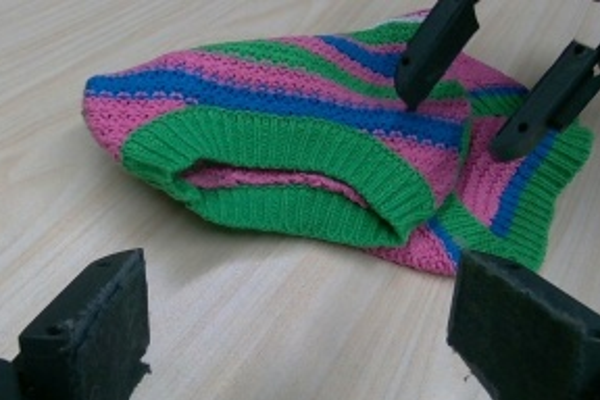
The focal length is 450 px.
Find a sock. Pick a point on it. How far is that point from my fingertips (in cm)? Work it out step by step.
Where the fingertips would meet: at (299, 280), depth ~ 11.4 cm
Sock: at (265, 128), depth ~ 17.5 cm
Forward = object depth - fingertip depth = 17.5 - 11.4 = 6.1 cm
Right of the fingertips ~ -0.8 cm
Down from the fingertips ~ -5.5 cm
Total distance = sqrt(forward**2 + right**2 + down**2) = sqrt(6.1**2 + (-0.8)**2 + (-5.5)**2) = 8.3 cm
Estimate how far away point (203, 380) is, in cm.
14.5
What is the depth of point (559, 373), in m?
0.069
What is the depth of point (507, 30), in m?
0.301
